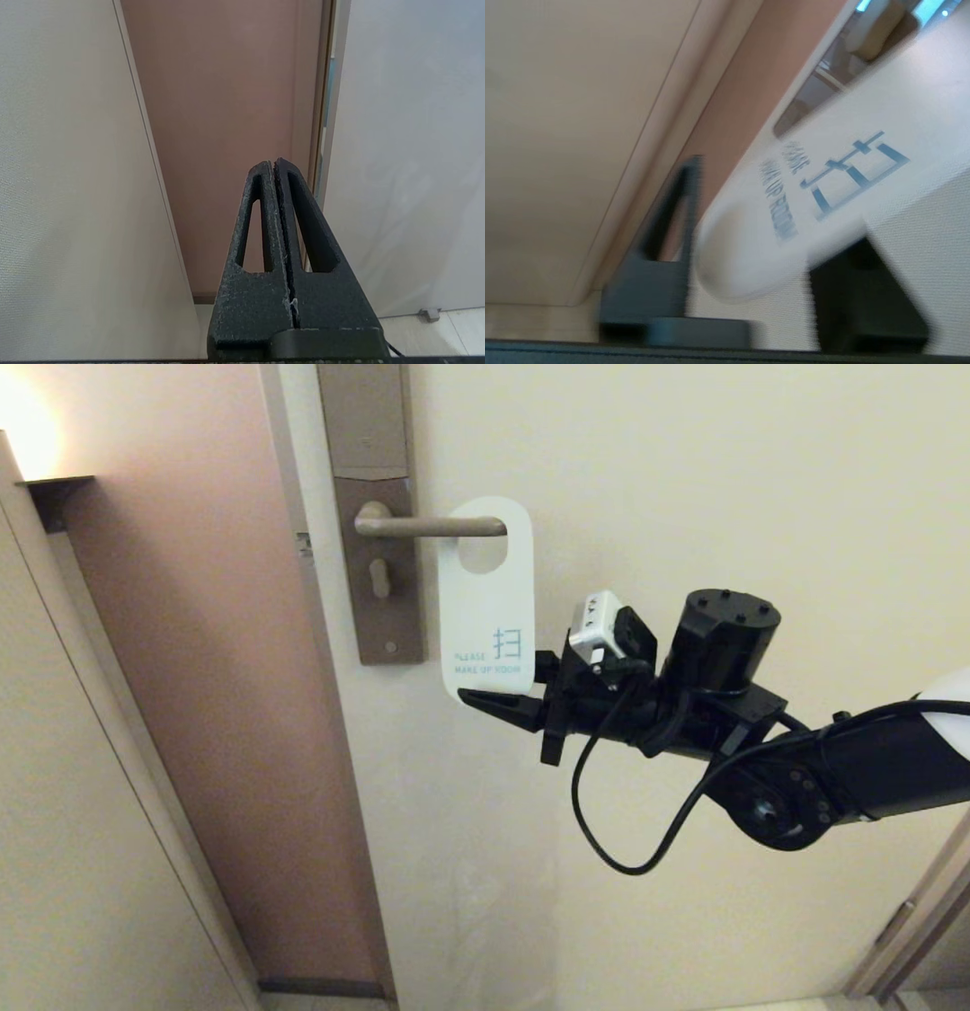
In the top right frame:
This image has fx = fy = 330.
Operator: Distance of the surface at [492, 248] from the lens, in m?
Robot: around 0.686 m
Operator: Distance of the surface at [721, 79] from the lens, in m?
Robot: around 0.620 m
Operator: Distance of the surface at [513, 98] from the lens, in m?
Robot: around 0.500 m
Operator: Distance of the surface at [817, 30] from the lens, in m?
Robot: around 0.394 m
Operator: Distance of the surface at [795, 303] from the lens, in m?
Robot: around 0.240 m
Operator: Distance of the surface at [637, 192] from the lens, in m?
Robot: around 0.721 m
